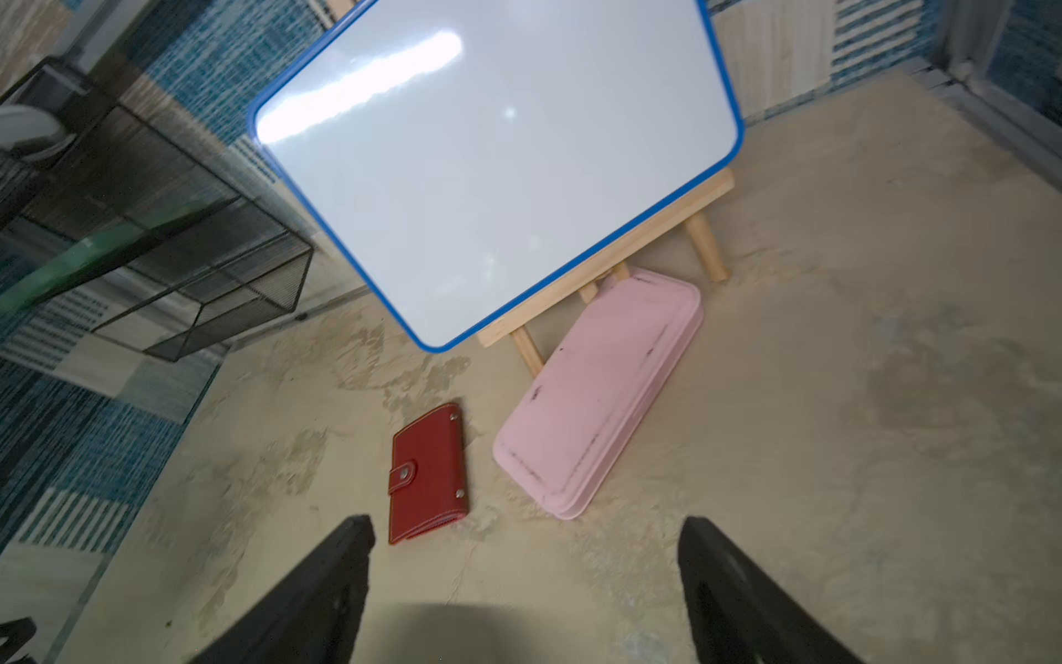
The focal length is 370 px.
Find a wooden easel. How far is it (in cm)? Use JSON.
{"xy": [606, 264], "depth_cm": 29.1}
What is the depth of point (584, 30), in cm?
24.5
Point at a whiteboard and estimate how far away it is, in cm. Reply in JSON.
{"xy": [477, 134], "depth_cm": 26.5}
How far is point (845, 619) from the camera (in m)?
0.194
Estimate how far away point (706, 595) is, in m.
0.083
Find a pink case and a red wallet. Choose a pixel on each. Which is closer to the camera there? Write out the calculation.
Pink case: at (562, 439), depth ≈ 28.9 cm
Red wallet: at (426, 485), depth ≈ 34.3 cm
Comparison: 28.9 < 34.3
Closer: pink case
